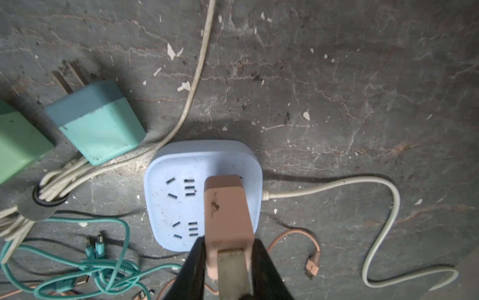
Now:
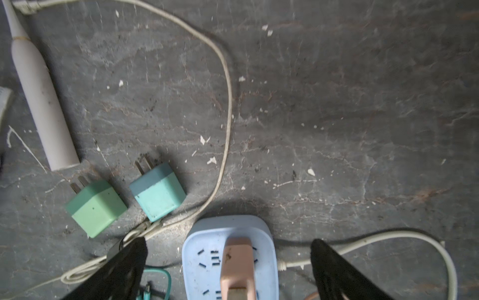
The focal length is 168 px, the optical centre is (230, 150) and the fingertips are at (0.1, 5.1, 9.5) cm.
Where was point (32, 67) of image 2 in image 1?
out of view
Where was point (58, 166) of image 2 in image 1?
out of view
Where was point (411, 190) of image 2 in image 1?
[392, 143]
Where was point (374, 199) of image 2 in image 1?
[357, 150]
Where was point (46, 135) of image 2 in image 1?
out of view
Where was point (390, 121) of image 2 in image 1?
[404, 63]
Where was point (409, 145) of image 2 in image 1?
[409, 96]
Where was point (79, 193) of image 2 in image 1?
out of view
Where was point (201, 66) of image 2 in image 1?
out of view
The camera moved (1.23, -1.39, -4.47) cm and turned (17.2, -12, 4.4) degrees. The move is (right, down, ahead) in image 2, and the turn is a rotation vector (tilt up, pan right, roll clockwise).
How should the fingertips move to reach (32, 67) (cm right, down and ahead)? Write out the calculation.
Match in image 1: out of view, so can't triangulate
Estimated depth ≈ 17.8 cm
Right of the camera ≈ -21.1 cm
Down from the camera ≈ -8.2 cm
Offset = (right, down, depth) - fingertips = (-21.1, -8.2, 17.8) - (0.1, 5.1, 9.5) = (-21.2, -13.3, 8.3) cm
Is that point where the fingertips would close? no
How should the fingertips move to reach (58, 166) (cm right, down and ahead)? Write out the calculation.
Match in image 1: out of view, so can't triangulate
Estimated depth ≈ 18.2 cm
Right of the camera = (x - centre x) × depth / focal length = (58 - 230) × 18.2 / 168 = -18.6 cm
Down from the camera = (y - centre y) × depth / focal length = (166 - 150) × 18.2 / 168 = 1.7 cm
Offset = (right, down, depth) - fingertips = (-18.6, 1.7, 18.2) - (0.1, 5.1, 9.5) = (-18.7, -3.4, 8.7) cm
Is that point where the fingertips would close? no
